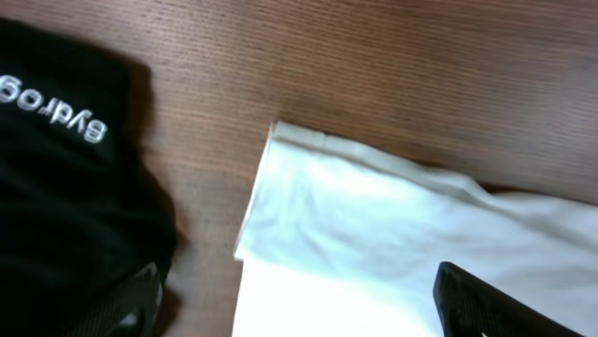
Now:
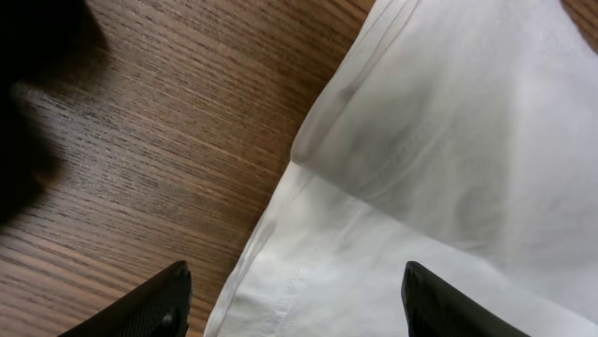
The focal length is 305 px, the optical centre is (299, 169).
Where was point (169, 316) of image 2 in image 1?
on the gripper
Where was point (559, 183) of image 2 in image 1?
[472, 233]
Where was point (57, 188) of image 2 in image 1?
[183, 311]
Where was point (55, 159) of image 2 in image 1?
[179, 297]
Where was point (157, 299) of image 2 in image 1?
on the gripper
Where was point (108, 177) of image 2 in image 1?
[206, 299]
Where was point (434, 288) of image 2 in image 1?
on the gripper
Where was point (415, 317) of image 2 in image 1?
on the gripper
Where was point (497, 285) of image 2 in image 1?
hidden
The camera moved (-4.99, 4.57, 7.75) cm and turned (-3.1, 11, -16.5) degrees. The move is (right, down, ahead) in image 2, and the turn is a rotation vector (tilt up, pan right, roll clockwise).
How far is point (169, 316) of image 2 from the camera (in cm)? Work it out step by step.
In image 1: it moves with the camera, so can't triangulate
Depth ≈ 8.1 cm
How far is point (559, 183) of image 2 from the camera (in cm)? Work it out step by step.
In image 1: (472, 233)
Lens distortion: small
With the camera's turn undone = (472, 233) rotated by (3.1, -11, 16.5) degrees = (380, 246)
Disparity in x = 380 - 559 = -179 px
Pixels from centre = 380 - 299 = 81 px
Depth = (focal length · move right - pixels from centre · move ahead) / disparity = (305 · (-4.99) - 81 · 7.75) / (-179) = (-1521.95 - 627.75) / (-179) = -2149.7 / (-179) = 12.0 cm
